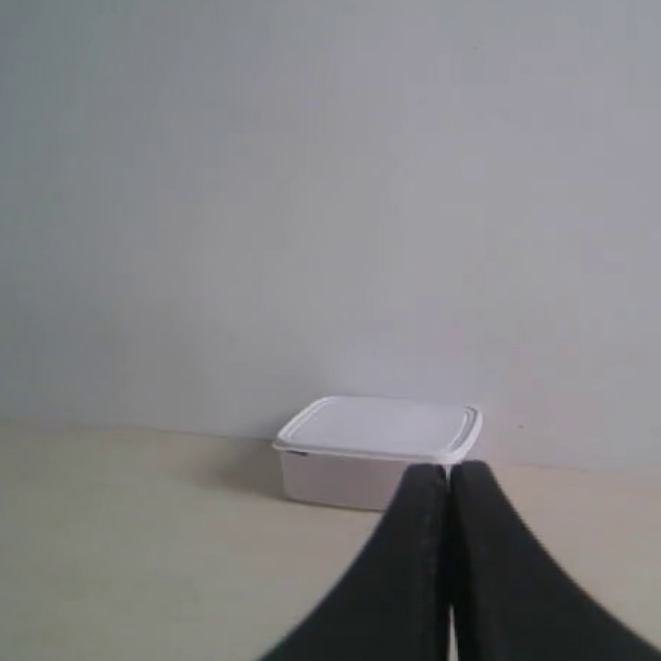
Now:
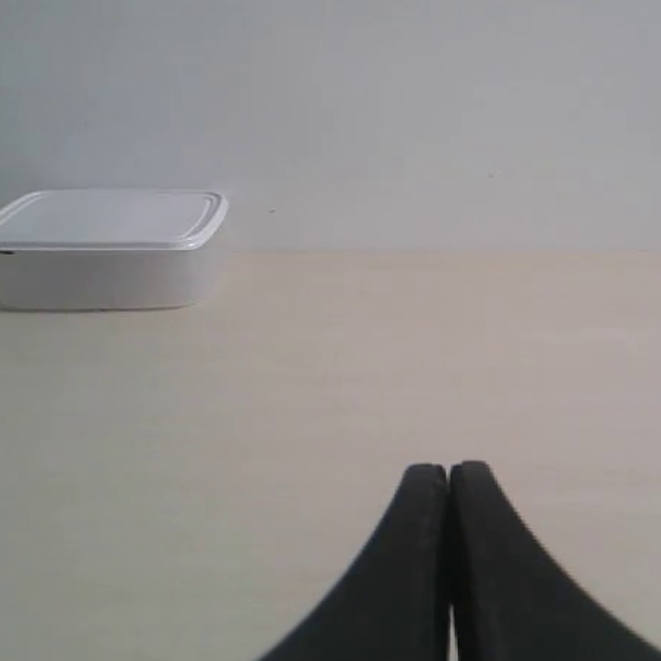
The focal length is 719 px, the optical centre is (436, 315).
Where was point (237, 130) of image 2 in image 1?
[497, 353]
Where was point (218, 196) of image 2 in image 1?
[474, 410]
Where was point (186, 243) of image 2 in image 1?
[448, 456]
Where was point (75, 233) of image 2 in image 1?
[357, 440]
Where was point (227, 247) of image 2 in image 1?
[477, 456]
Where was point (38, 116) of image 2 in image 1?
[339, 336]
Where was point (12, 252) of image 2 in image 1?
[307, 453]
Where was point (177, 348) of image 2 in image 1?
hidden
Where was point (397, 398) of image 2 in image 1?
hidden
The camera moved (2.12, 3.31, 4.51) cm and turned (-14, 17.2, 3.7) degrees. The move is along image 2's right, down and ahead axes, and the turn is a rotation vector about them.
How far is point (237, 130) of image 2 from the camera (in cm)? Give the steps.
Match in image 1: (497, 353)
Lens distortion: small
Without the rotation = (497, 353) rotated by (14, -17.2, -3.7) degrees = (273, 176)
Shift in y = 176 − 130 = 46 px
Pixels from centre = 176 − 315 = -139 px
Depth = (focal length × move down − pixels from centre × move ahead) ÷ shift = (719 × 3.31 − (-139) × 4.51) ÷ 46 = (2379.89 − (-626.89)) ÷ 46 = 3006.78 ÷ 46 = 65.4 cm
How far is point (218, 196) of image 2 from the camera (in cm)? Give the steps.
Match in image 1: (474, 410)
Lens distortion: small
Without the rotation = (474, 410) rotated by (14, -17.2, -3.7) degrees = (254, 237)
Shift in y = 237 − 196 = 41 px
Pixels from centre = 237 − 315 = -78 px
Depth = (focal length × move down − pixels from centre × move ahead) ÷ shift = (719 × 3.31 − (-78) × 4.51) ÷ 41 = (2379.89 − (-351.78)) ÷ 41 = 2731.67 ÷ 41 = 66.6 cm
